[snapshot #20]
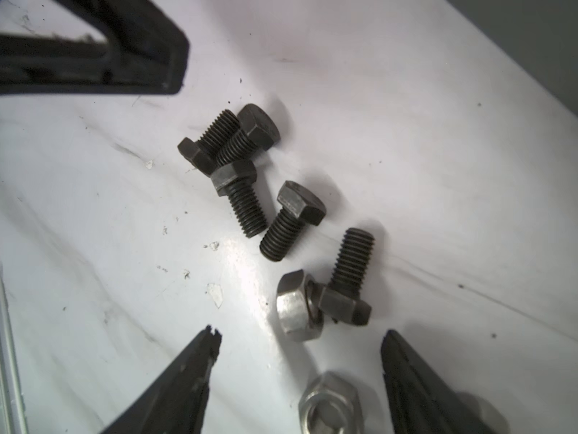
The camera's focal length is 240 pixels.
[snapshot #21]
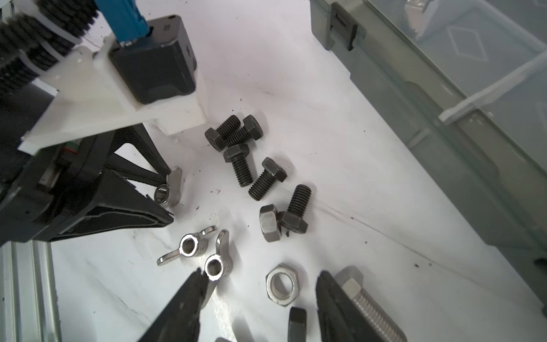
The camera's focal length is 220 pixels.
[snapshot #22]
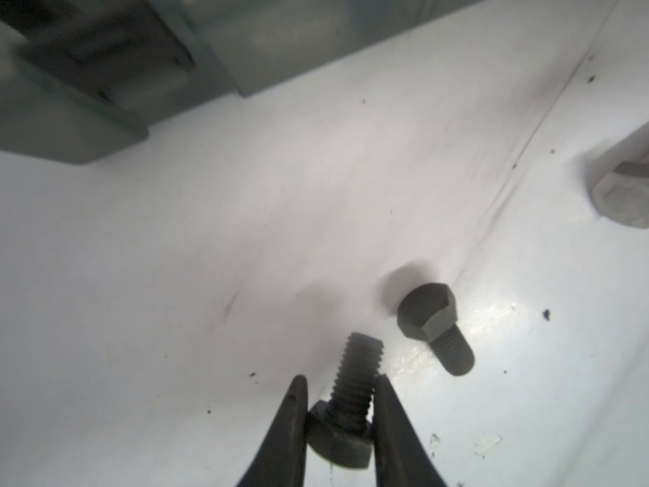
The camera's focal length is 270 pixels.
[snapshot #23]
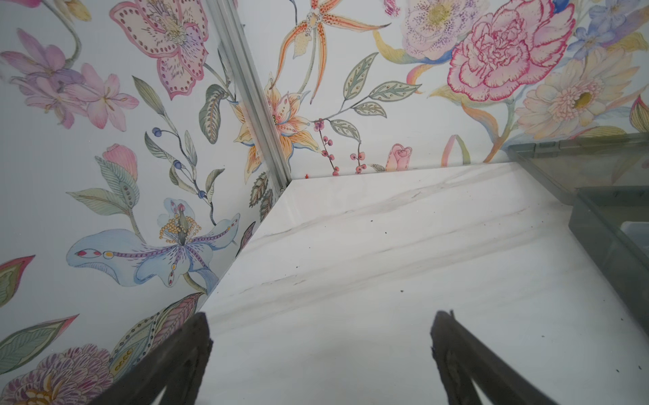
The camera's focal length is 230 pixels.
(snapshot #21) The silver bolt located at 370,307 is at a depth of fifteen centimetres.
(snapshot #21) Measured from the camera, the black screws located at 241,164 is nineteen centimetres away.
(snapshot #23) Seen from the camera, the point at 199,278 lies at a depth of thirty-seven centimetres.
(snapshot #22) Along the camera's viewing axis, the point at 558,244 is eleven centimetres out.
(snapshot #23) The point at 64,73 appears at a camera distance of twenty-three centimetres.
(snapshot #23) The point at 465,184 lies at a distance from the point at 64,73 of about fifty-two centimetres.
